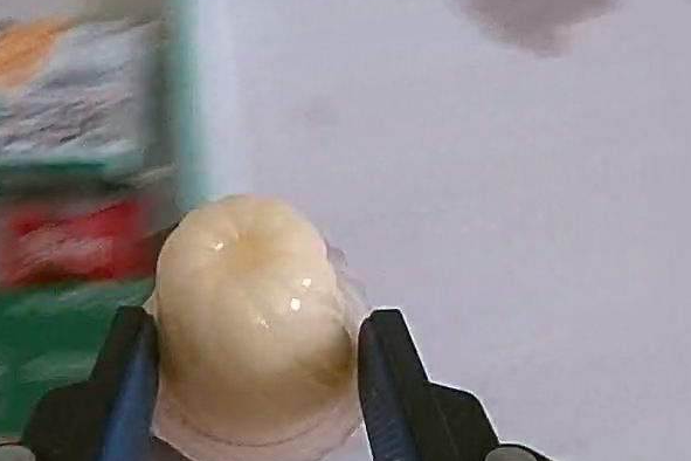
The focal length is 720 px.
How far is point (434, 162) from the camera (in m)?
0.205
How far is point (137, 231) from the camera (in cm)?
20.4
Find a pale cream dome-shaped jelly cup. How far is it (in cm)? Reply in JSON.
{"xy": [251, 318], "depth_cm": 9.7}
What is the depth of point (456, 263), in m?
0.191
